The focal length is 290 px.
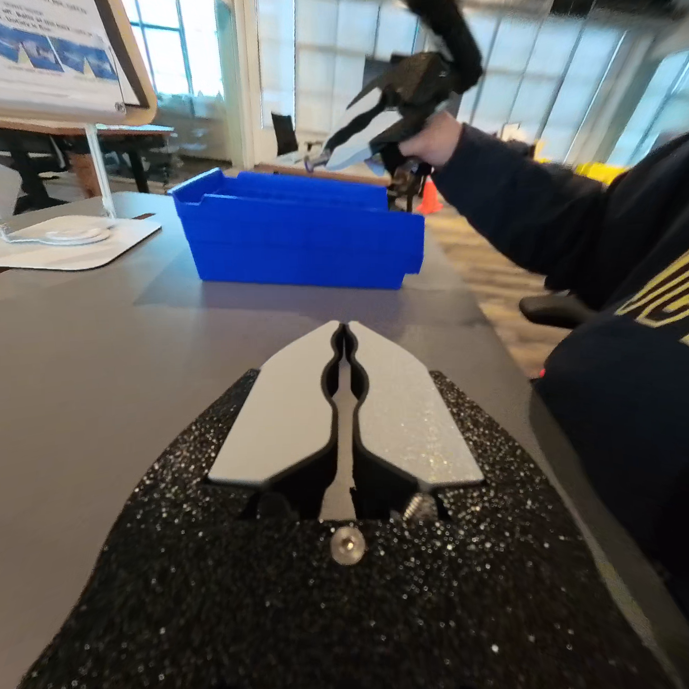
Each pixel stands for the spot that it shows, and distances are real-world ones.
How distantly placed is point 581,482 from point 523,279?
109.17 inches

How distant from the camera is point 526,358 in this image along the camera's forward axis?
150.8 cm

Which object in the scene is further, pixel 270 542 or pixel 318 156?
pixel 318 156

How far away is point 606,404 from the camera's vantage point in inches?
7.20

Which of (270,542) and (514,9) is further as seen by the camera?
(514,9)

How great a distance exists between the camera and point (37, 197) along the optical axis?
6.284ft

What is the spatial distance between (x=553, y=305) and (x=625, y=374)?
30.9 centimetres

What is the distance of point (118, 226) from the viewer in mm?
495

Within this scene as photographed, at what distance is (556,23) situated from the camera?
4457 mm

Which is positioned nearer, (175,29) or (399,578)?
(399,578)

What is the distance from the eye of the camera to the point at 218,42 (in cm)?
455.0

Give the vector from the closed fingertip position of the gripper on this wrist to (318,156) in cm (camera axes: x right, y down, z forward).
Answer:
(-3.0, -20.7, 18.9)

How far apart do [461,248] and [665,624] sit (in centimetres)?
332.9

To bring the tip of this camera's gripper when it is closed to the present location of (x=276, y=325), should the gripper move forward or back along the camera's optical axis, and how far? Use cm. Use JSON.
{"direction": "forward", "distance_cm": 16.3}

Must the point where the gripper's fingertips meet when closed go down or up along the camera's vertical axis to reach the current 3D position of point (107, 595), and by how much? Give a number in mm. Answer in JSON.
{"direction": "down", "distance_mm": 50}

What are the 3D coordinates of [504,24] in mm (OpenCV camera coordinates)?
(2475, -4964, 4486)

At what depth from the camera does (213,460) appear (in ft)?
0.22

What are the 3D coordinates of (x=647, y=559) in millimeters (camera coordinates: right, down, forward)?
(166, 117, 158)

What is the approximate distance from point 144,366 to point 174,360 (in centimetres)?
2.2

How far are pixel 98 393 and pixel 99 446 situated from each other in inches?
1.97

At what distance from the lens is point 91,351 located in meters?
0.25

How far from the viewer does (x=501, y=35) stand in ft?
14.99

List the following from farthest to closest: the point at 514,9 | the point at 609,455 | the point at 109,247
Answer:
the point at 514,9 → the point at 109,247 → the point at 609,455

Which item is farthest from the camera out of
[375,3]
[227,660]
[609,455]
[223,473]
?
[375,3]

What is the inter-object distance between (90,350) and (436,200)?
15.835 feet

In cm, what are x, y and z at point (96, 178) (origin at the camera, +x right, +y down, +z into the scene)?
(-240.8, -161.1, 280.5)

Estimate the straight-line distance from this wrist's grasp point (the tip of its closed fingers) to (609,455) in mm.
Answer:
181
